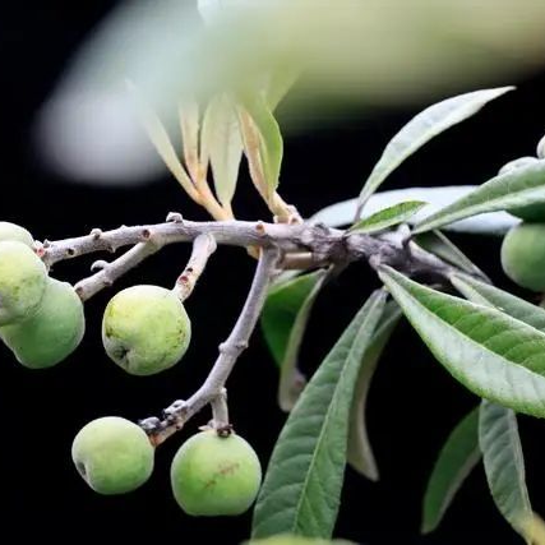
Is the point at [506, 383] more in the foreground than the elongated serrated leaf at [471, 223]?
yes
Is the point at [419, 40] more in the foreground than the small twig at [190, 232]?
yes
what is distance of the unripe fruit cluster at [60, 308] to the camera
around 50.7 centimetres
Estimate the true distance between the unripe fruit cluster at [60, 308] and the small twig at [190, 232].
around 5.6 centimetres
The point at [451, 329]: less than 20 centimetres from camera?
no
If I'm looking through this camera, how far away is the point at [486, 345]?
around 53.0 centimetres
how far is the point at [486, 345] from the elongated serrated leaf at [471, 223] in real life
around 17.7 centimetres
